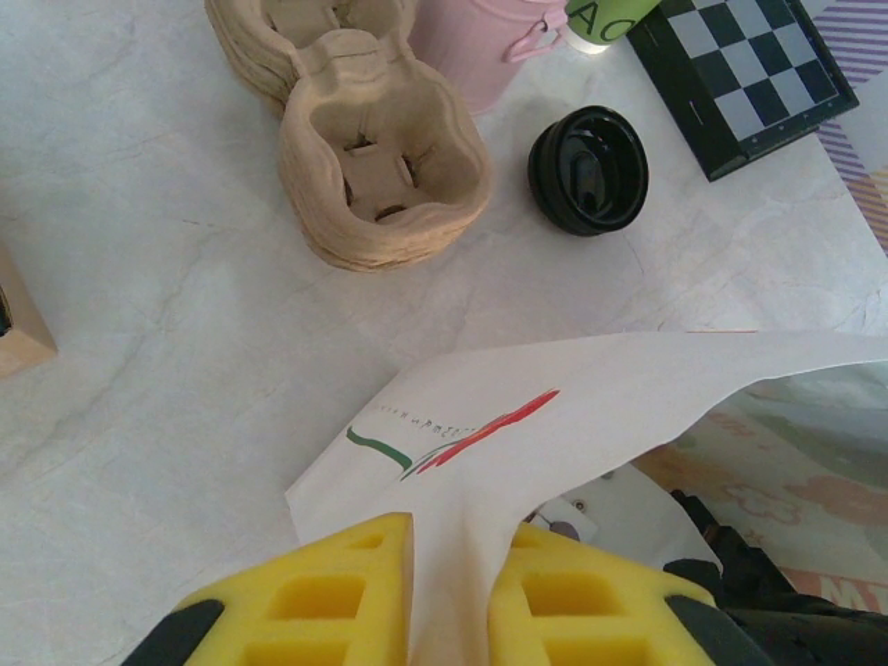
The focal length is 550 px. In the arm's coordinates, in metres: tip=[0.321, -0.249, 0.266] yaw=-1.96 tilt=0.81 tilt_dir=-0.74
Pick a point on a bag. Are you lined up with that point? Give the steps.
Bag: pixel (555, 418)
Where the gripper would land if it went straight down: (440, 540)
Offset right in the picture ~ 0.025 m
Offset up in the picture ~ 0.022 m
Picture right, in the arm's axes = (cos(yaw), sin(yaw)) = (cos(-1.96), sin(-1.96)) = (-0.379, -0.925)
Picture up, in the arm's axes = (-sin(yaw), cos(yaw)) = (0.925, -0.379)
Move = offset right * picture right + offset up * picture up = 0.025 * (-0.379, -0.925) + 0.022 * (0.925, -0.379) = (0.011, -0.031) m
Goal = tip + move = (0.321, -0.249) + (0.011, -0.031) = (0.332, -0.280) m
Length of the move = sqrt(0.011**2 + (-0.031)**2) = 0.033 m
Lined up (within 0.02 m)? 0.033 >= 0.02, so no
